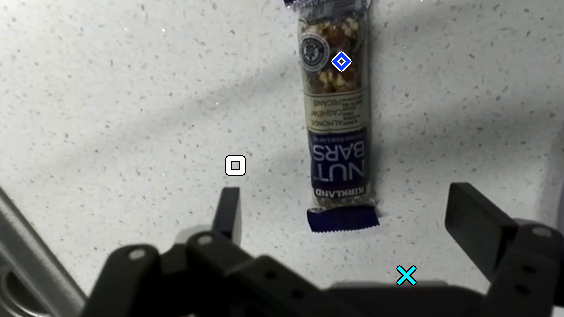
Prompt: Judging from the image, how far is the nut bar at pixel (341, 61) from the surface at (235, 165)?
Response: approximately 3.8 inches

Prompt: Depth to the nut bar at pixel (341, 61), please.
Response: approximately 8.0 inches

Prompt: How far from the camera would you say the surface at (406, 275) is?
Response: approximately 11.0 inches

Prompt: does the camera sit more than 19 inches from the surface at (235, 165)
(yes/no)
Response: no

